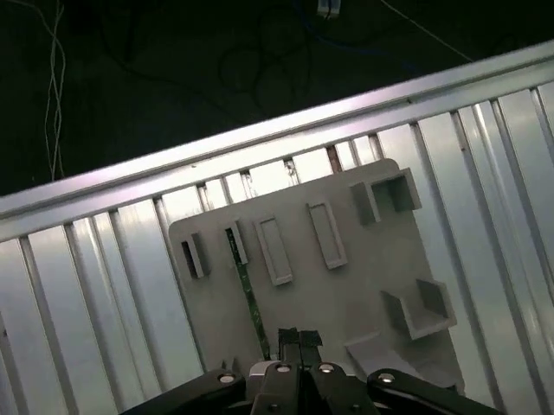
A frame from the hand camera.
Query: Estimate the distance that separates point column 534, row 192 and the grey tray at column 346, row 295. Round it.
Result: about 20 cm
Query: Give me the range from the camera to the grey tray at column 346, row 295. Round it.
Result: about 29 cm
Query: Judge whether point column 152, row 92 lies more than 200 cm away from the camera. True or false?
Result: false
Query: So how far is point column 417, row 335 from point column 152, row 92? Round it.
Result: about 112 cm
Query: Point column 250, row 152 and point column 417, row 335: which of them is farther from the lens?
Result: point column 250, row 152
Query: what is distance of point column 312, row 114 to the camera
Round it.
Result: about 31 cm
